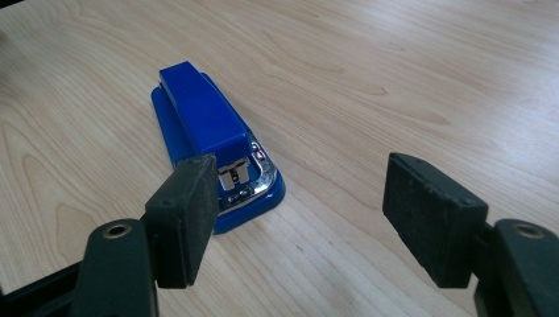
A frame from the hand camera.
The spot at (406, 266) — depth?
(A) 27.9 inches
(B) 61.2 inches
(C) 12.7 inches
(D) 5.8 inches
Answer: (D)
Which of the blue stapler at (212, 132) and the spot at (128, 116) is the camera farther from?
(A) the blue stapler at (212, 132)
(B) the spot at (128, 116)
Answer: (B)
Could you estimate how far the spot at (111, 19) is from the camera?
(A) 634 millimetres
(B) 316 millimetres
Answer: (B)
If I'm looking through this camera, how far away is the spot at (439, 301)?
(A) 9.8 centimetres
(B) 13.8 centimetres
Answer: (B)
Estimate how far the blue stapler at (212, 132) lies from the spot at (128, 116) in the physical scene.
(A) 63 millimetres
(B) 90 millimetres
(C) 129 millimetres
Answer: (C)
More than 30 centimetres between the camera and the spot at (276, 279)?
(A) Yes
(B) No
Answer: (B)
